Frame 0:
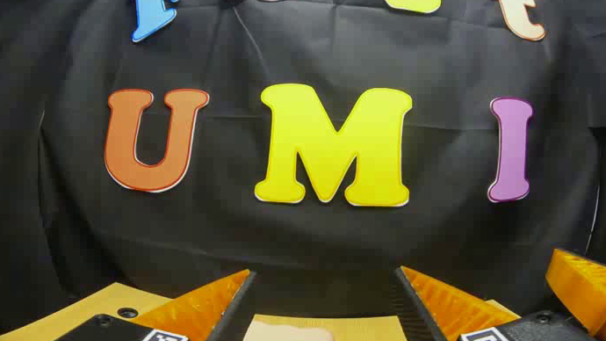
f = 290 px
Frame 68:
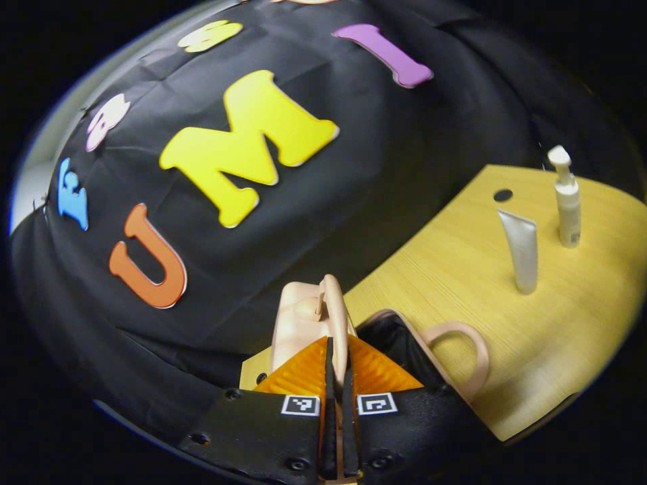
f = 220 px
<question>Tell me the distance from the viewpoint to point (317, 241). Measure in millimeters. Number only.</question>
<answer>457</answer>
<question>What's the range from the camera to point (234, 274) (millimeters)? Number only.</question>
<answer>456</answer>
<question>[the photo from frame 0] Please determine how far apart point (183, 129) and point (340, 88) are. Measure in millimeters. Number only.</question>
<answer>378</answer>
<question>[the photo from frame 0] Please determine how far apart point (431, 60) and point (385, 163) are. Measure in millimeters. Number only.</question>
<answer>309</answer>
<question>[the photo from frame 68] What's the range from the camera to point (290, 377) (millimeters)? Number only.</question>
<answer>82</answer>
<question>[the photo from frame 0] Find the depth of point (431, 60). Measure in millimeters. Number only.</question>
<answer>562</answer>
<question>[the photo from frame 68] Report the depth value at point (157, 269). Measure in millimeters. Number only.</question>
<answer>417</answer>
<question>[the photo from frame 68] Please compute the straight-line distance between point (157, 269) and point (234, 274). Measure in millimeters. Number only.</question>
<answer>221</answer>
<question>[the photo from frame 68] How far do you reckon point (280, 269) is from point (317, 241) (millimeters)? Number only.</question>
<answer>109</answer>
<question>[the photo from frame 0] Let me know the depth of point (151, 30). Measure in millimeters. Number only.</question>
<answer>605</answer>
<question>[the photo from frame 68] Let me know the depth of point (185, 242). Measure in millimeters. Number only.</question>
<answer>406</answer>
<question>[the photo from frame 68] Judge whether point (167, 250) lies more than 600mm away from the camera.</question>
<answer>no</answer>
